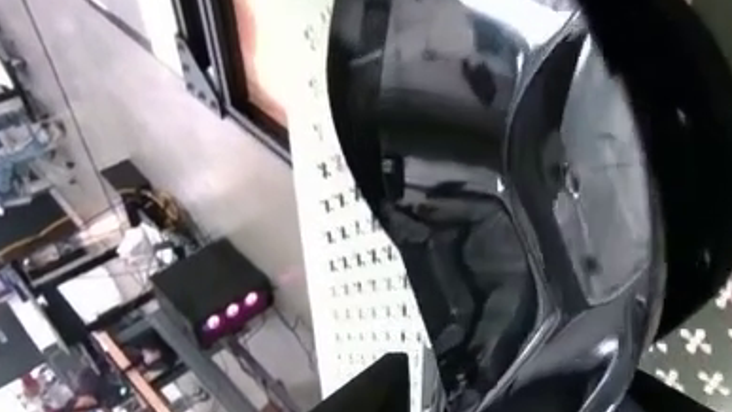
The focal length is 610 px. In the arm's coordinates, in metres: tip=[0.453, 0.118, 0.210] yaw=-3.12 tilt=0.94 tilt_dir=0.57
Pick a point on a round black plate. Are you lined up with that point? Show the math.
Round black plate: at (530, 201)
Spot straight below the gripper: (513, 387)
Offset right in the picture: about -0.006 m, after correcting for the viewing angle (in raw pixels, the point is right of the landing spot)
Offset up in the picture: about 0.034 m
Picture right, in the arm's axes = (cos(yaw), sin(yaw)) = (cos(-3.12), sin(-3.12)) = (-1.000, -0.022)
Picture up, in the arm's axes = (-sin(yaw), cos(yaw)) = (0.022, -1.000)
Move = offset right * picture right + offset up * picture up = -0.006 * (-1.000, -0.022) + 0.034 * (0.022, -1.000) = (0.007, -0.034) m
New position = tip + move = (0.453, 0.118) + (0.007, -0.034) = (0.460, 0.084) m
Length of the move = sqrt(0.007^2 + (-0.034)^2) = 0.035 m
Lined up (within 0.02 m)? 0.035 >= 0.02, so no
